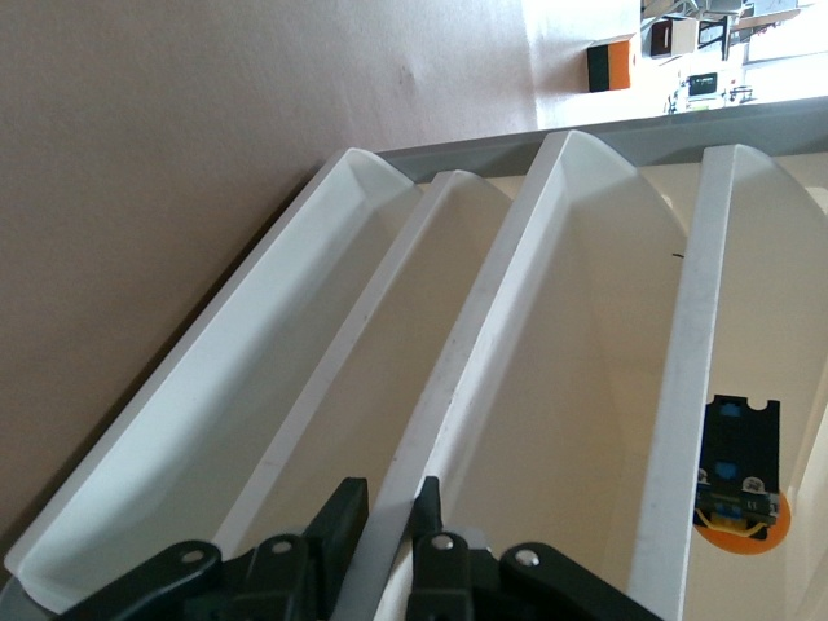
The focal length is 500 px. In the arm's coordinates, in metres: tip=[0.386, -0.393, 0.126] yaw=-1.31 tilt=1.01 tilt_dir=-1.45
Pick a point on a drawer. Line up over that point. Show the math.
Drawer: pixel (518, 259)
Going straight down, the gripper lands at: (298, 473)
Error right in the image ≈ 0.070 m
Error up in the image ≈ 0.075 m
Image right, in the arm's axes = (cos(yaw), sin(yaw)) = (cos(-1.31), sin(-1.31)) = (0.258, -0.966)
Image up, in the arm's axes = (-sin(yaw), cos(yaw)) = (0.966, 0.258)
Move = error right × image right + error up × image up = 0.070 × (0.258, -0.966) + 0.075 × (0.966, 0.258) = (0.091, -0.048) m
Goal = tip + move = (0.386, -0.393) + (0.091, -0.048) = (0.477, -0.441) m
Length of the move = √(0.091² + (-0.048)²) = 0.103 m
Already lined up (within 0.02 m)? 0.103 ≥ 0.02, so no
